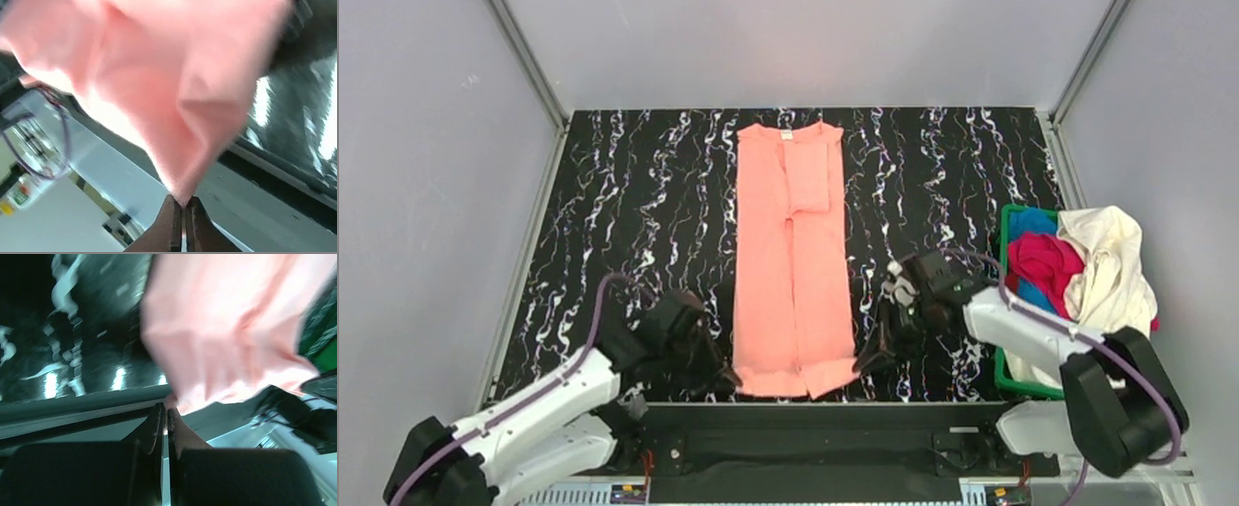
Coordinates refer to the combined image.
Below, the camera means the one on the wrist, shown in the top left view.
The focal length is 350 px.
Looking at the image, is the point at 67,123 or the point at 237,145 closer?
the point at 237,145

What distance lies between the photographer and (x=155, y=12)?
18.2cm

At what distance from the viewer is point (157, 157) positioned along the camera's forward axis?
0.468 feet

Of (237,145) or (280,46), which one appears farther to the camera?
(237,145)

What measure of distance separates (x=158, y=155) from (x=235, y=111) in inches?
1.42

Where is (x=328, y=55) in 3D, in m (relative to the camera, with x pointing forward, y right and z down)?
(0.126, 0.059, -0.026)

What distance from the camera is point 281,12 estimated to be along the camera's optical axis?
12.3 centimetres

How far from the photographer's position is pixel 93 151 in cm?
58.9

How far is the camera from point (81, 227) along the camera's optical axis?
228.4 cm

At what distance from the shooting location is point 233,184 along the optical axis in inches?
10.20

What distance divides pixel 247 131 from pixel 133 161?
0.253 meters

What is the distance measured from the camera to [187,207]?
0.411 feet

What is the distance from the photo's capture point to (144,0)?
0.183 metres

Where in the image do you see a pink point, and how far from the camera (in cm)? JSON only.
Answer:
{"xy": [176, 72], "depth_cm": 16.8}

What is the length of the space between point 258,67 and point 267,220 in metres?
0.159

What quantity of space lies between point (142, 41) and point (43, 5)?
0.097 m

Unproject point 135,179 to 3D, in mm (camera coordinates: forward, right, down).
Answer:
(492, -46, 76)
